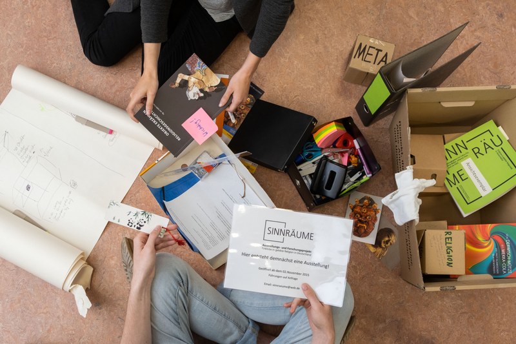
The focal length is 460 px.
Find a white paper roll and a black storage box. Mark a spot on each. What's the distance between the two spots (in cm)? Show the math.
White paper roll: at (79, 103), depth ≈ 139.6 cm
Black storage box: at (287, 143), depth ≈ 134.5 cm
Offset in the image plane ≈ 63.6 cm
Depth offset = 139.6 − 134.5 = 5.1 cm
Distance = √(offset in the image plane² + depth offset²) = √(63.6² + 5.1²) = 63.8 cm
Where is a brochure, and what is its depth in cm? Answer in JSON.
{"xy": [288, 252], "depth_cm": 106.5}
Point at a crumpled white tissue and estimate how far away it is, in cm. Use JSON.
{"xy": [406, 196], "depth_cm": 119.7}
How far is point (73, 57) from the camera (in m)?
1.532
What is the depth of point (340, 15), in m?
1.536
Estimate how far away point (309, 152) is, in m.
1.386
